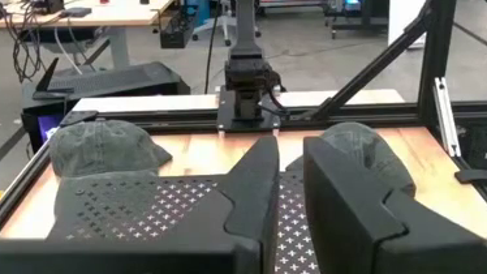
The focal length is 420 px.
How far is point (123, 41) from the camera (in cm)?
227.6
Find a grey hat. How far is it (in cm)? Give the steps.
Position in the image: (104, 146)
Edges: (49, 151), (157, 145)
Size in pixels = √((157 − 49)² + (151 − 145)²) = 108 px
Physical size ≈ 17.4 cm
Distance from the camera = focal length × physical size / size in pixels = 420 × 17.4 / 108 = 67.7 cm
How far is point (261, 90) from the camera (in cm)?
83.9
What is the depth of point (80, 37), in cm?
253.5
